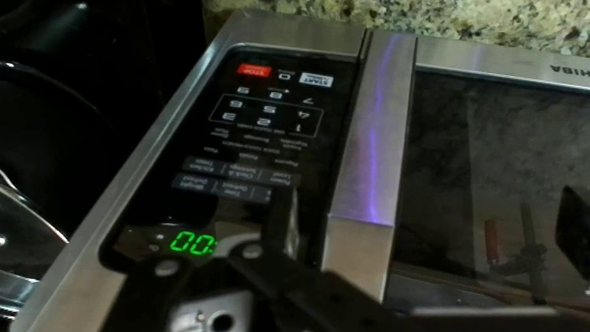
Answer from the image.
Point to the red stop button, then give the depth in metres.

x=253, y=71, 0.302m

